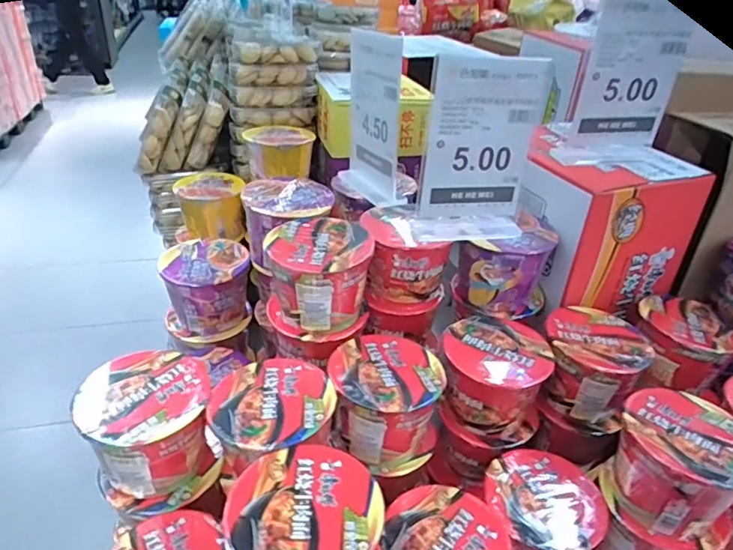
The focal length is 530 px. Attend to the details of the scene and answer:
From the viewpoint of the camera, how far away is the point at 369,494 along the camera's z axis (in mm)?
471

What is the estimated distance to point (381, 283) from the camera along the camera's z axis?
71.8cm

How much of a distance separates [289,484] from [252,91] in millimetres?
811

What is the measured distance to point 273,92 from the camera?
41.64 inches

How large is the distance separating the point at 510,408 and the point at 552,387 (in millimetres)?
91

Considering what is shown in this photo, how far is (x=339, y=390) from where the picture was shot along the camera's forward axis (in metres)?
0.577

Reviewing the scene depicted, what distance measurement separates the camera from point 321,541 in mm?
435

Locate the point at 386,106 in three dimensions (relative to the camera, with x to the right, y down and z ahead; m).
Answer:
(0.027, -0.229, 0.717)

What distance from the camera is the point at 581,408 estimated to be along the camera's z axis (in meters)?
0.672

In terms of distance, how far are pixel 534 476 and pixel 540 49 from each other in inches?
37.32

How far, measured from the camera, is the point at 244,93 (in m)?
1.052

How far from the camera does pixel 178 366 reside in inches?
23.08

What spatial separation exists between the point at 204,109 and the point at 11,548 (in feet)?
5.800

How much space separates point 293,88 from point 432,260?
555 mm

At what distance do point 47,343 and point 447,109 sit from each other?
2.317m

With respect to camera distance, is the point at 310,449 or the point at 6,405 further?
the point at 6,405

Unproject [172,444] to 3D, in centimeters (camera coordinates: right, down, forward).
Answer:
(-19.6, 17.2, 53.6)

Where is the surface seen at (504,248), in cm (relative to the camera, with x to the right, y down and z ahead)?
(18.1, -3.5, 69.2)

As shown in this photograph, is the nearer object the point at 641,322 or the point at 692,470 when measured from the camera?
the point at 692,470

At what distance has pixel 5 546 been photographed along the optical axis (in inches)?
72.63

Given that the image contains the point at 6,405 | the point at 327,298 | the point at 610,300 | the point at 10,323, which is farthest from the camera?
the point at 10,323

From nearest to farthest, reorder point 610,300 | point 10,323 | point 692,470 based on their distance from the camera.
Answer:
point 692,470 < point 610,300 < point 10,323
